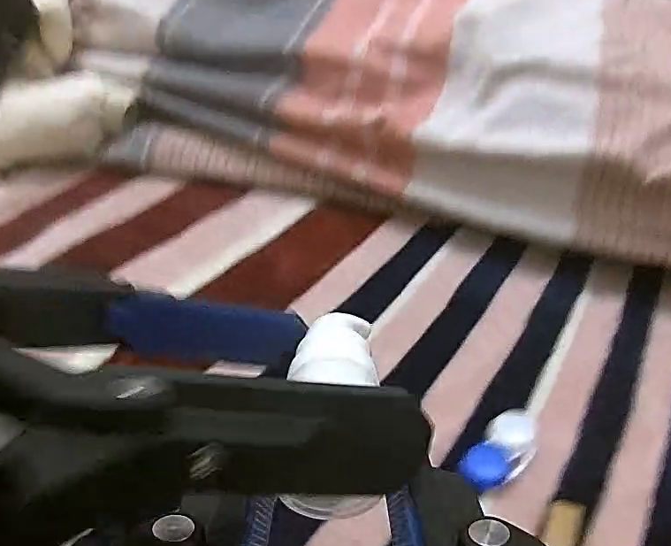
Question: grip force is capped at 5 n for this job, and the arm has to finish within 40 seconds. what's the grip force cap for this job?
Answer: the grip force is capped at 5 n.

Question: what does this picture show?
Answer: it shows a black gripper around a white-topped bottle over a striped cloth, with more fabric behind it.

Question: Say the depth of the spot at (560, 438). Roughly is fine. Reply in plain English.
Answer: 33 cm or so.

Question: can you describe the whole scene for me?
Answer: a black gripper is reaching in from the left and bottom, with a white-topped bottle between its jaws. below it is a striped cloth with a small blue and white item lying on the right. another fabric with grey, coral and white sections is draped across the back.

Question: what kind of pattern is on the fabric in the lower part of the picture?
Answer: it has stripes in pink, dark red, navy and cream.

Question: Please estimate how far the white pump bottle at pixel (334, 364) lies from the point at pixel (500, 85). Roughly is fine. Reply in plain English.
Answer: Estimated: 44 cm.

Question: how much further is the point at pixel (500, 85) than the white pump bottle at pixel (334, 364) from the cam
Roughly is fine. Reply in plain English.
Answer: Estimated 36 cm.

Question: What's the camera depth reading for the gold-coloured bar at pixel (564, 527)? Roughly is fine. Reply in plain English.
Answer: It's about 26 cm away.

